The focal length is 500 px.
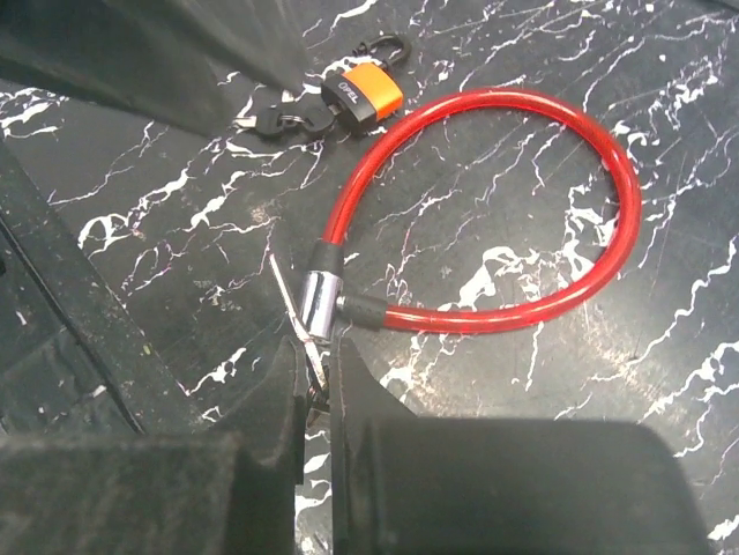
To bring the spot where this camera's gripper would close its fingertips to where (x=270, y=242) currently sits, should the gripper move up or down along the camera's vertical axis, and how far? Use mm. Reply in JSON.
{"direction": "up", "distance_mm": 44}

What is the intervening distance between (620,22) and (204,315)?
380mm

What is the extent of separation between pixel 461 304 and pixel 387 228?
0.07 meters

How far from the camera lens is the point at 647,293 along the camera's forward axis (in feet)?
1.06

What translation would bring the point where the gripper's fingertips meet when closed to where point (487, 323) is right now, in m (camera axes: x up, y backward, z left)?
(-0.007, -0.158, -0.084)

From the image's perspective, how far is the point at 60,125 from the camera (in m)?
0.36

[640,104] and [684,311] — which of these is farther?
[640,104]

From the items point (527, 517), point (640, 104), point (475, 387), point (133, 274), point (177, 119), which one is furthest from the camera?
point (640, 104)

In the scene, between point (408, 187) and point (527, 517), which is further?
point (408, 187)

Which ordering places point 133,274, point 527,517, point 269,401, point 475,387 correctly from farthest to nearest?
point 133,274, point 475,387, point 269,401, point 527,517

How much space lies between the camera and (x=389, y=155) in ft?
1.17

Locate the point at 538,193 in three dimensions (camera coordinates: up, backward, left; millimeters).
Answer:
(56, -347, -113)

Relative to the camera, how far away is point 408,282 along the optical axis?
323 millimetres

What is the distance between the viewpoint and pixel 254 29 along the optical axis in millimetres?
123

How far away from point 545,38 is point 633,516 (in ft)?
1.40

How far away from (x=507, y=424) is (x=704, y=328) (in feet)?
1.12

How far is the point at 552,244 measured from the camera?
0.33 m

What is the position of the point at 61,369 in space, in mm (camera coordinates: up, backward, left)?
(-59, -302, 196)

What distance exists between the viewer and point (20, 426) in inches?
11.35

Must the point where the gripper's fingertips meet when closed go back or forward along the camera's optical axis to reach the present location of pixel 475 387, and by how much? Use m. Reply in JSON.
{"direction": "forward", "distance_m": 0.153}

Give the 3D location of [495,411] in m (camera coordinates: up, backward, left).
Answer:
(-0.078, -0.298, -0.073)

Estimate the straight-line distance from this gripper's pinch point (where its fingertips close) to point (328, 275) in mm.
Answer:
156

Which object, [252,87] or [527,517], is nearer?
[527,517]

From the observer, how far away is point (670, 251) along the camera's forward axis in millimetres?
334

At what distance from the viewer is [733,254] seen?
13.16 inches

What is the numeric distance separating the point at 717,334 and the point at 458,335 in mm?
155

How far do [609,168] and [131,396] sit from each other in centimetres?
34.6
